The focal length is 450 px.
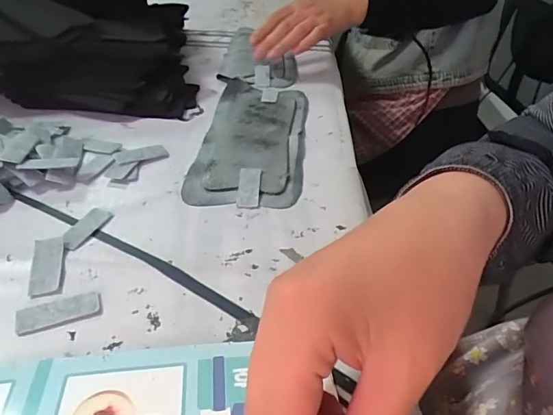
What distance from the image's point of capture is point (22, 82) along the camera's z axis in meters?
0.488

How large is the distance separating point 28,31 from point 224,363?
0.435m

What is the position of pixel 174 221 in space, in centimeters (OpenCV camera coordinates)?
(-7.9, 1.1, 34.7)

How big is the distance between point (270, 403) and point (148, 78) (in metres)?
0.422

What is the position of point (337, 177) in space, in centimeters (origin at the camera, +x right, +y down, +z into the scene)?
(5.5, -2.7, 40.1)

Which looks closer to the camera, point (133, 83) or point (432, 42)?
point (133, 83)

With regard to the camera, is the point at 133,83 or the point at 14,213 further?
the point at 133,83

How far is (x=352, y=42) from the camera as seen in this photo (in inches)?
37.81

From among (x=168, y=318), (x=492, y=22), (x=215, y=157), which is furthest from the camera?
(x=492, y=22)

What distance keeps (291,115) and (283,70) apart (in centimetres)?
13.0

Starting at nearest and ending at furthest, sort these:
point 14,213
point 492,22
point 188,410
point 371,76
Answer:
point 188,410 < point 14,213 < point 492,22 < point 371,76

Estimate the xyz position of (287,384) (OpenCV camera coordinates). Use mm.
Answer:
(4, 61, 154)

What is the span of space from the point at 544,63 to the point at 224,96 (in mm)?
969

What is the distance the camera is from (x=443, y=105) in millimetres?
926

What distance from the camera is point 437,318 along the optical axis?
166 millimetres

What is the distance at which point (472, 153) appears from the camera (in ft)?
0.797

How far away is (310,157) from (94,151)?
0.682 ft

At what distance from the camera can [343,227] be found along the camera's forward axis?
344mm

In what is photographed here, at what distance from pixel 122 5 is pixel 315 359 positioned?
0.550m

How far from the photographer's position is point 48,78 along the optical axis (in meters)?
0.482

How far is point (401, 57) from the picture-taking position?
35.63 inches

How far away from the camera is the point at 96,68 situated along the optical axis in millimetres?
484

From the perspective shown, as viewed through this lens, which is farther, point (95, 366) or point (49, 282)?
point (49, 282)
